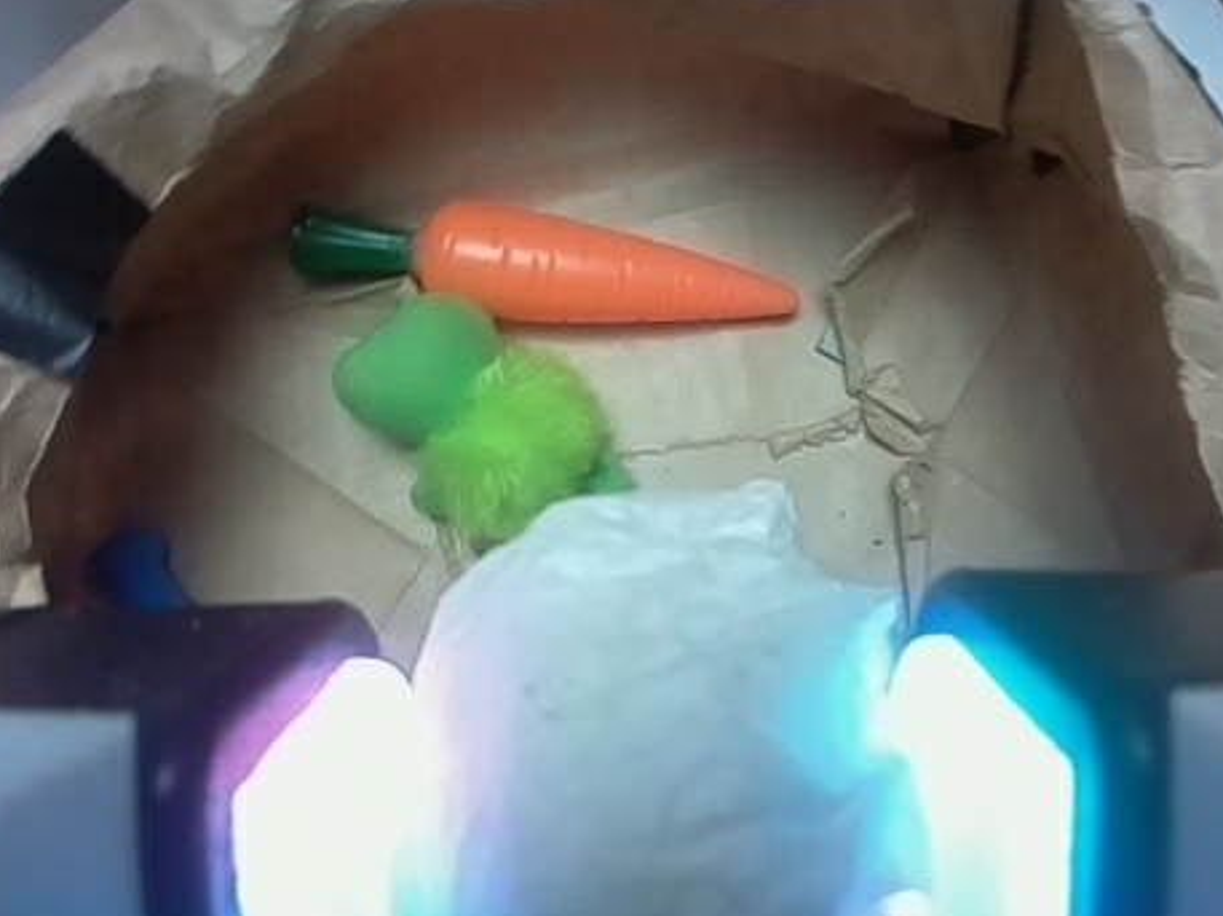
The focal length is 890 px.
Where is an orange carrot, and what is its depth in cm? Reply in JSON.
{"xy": [598, 263], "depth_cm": 24.7}
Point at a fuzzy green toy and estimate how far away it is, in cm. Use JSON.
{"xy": [512, 443], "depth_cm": 21.9}
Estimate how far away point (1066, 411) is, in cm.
23.5
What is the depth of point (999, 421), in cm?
23.7
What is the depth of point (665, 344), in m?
0.25
